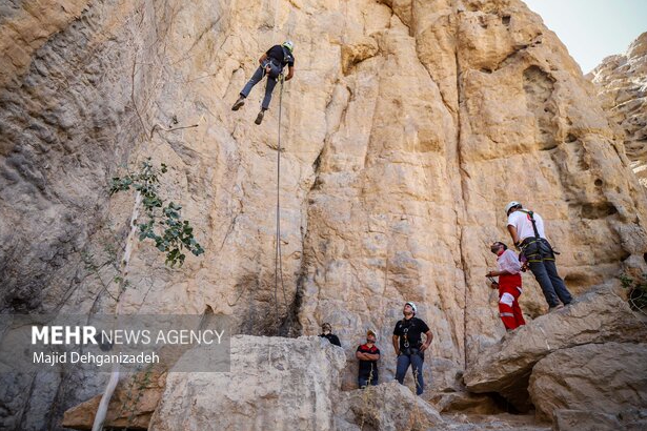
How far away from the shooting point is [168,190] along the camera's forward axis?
745cm

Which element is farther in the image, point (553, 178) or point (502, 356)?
point (553, 178)

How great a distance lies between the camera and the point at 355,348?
27.9 feet

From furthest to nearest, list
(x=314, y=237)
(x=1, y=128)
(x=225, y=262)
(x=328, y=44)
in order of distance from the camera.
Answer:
(x=328, y=44), (x=314, y=237), (x=225, y=262), (x=1, y=128)

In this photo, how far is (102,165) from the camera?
6165 mm

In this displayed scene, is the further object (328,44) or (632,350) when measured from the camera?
(328,44)

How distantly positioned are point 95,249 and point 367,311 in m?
5.20

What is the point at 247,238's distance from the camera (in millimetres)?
8841

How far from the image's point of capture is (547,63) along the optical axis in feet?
37.0

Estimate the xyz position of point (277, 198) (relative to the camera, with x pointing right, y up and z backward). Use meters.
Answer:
(-1.03, 0.38, -9.60)

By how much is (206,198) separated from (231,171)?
1.02 m

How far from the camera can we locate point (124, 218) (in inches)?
255

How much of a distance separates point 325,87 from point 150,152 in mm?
5651

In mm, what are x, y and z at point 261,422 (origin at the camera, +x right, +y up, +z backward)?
(-607, -2022, -4239)

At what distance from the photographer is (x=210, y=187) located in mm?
8279

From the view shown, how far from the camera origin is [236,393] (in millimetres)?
4372

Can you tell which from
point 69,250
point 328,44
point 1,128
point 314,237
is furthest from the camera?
point 328,44

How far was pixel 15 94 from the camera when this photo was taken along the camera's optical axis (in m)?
4.84

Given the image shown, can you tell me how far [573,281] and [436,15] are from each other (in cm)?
809

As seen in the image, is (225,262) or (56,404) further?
(225,262)

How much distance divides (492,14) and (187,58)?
28.3 ft

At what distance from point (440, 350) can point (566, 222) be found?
4205 mm

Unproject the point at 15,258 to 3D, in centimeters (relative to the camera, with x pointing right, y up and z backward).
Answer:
(-354, -49, -498)
